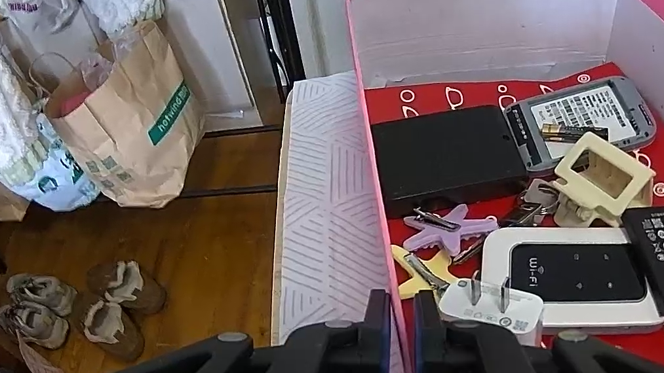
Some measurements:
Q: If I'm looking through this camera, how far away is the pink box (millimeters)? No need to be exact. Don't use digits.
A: Three hundred thirty-five millimetres.
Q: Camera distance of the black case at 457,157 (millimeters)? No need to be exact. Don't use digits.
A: Two hundred ninety-five millimetres.
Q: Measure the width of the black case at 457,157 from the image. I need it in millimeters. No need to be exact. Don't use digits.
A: Eighty-seven millimetres.
